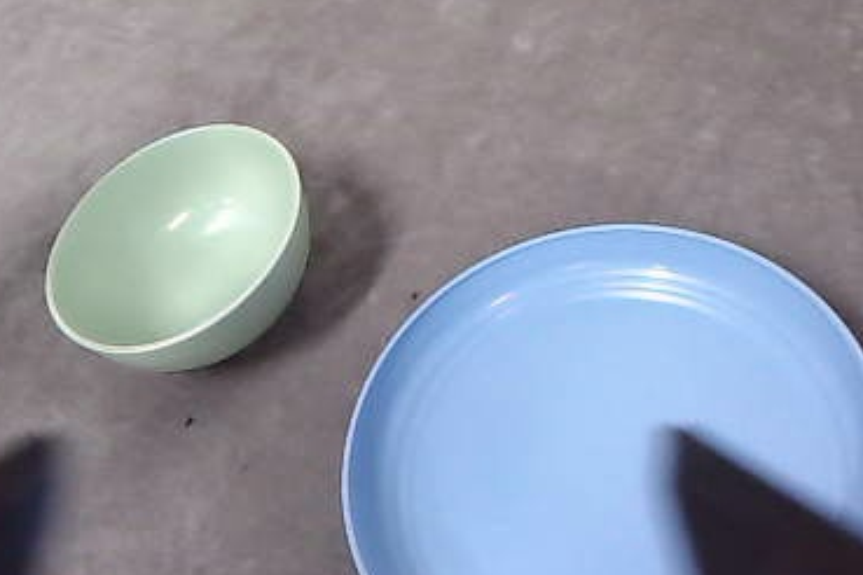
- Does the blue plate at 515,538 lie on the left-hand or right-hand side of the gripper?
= right
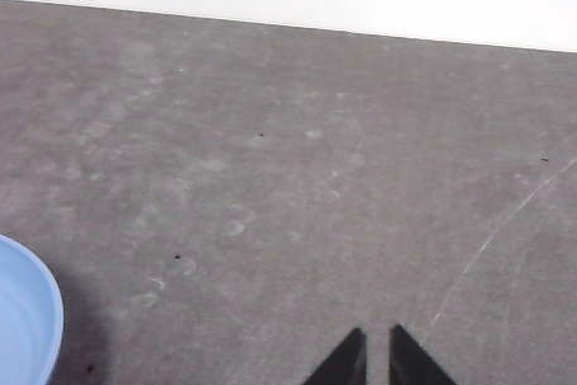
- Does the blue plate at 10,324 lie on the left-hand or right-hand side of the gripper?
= left
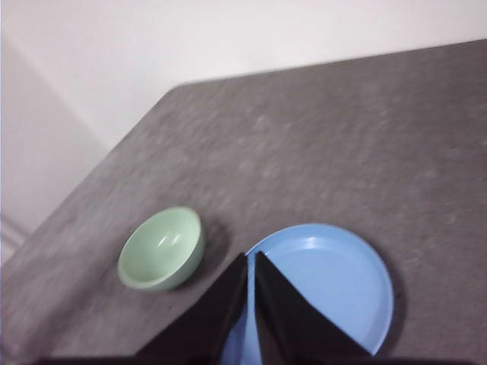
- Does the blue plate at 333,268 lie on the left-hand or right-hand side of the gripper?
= right
